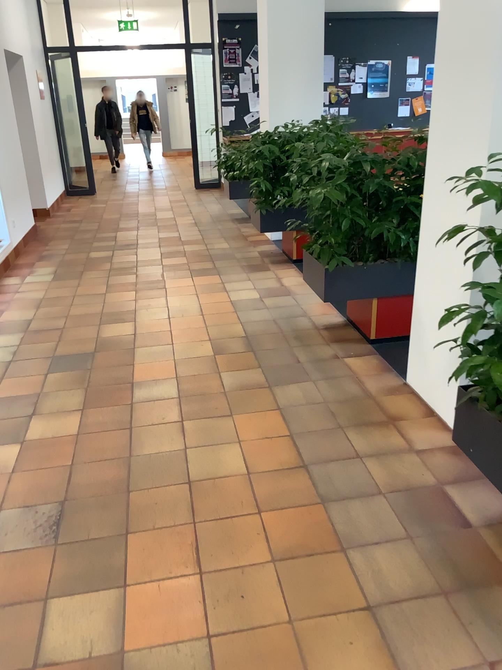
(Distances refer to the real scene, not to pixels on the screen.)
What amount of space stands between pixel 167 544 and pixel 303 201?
2146 mm

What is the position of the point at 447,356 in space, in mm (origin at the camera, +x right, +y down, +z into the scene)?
(920, 132, 2600)

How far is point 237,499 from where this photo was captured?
2.22m

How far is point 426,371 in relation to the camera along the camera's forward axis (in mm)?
2805

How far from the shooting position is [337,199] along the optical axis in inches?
121

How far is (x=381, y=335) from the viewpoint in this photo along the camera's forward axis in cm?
349

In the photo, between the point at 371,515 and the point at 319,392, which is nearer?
the point at 371,515

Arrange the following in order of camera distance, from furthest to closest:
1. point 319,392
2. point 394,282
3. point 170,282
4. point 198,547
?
point 170,282, point 394,282, point 319,392, point 198,547

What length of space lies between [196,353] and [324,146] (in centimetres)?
148

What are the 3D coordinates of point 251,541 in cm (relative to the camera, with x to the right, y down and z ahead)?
(0, 77, 201)

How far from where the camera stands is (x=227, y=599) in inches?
69.8

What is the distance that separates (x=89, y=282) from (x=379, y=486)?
345 cm

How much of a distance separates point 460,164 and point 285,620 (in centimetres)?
185

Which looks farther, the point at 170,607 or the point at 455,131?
the point at 455,131

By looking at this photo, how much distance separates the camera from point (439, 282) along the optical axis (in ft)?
8.19

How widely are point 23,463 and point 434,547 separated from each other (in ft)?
5.74

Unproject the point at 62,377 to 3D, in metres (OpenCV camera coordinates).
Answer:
(-1.11, 0.29, 3.30)

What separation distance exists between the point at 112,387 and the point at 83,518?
3.55 ft

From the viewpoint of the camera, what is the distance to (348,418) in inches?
108

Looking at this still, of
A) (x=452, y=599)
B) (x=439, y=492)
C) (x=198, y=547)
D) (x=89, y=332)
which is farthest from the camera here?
(x=89, y=332)

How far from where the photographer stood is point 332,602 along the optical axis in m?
1.75

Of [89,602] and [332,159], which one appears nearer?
[89,602]

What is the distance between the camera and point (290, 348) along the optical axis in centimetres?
356
